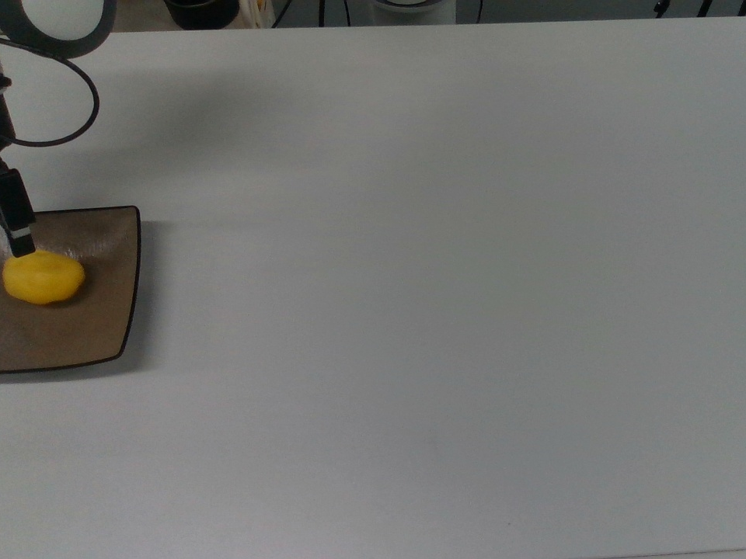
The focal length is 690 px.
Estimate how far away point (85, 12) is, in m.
0.616
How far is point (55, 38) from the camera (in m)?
0.614
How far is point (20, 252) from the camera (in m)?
0.748
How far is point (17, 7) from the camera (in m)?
0.589
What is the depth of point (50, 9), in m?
0.598
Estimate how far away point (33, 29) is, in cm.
60.2
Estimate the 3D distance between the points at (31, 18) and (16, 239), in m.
0.255
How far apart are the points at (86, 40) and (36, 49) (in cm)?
4.2
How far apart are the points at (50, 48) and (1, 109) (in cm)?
13.2
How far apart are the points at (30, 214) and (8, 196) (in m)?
0.027
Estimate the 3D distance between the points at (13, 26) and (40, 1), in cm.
3.5
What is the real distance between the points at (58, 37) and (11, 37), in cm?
4.0
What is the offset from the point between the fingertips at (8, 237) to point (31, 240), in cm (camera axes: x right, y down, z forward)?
4.3, 0.5, -2.9
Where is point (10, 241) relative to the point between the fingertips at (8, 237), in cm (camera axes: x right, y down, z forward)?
3.1, 0.8, -4.4
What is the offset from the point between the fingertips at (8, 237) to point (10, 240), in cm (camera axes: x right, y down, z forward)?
3.1, 0.6, -4.5
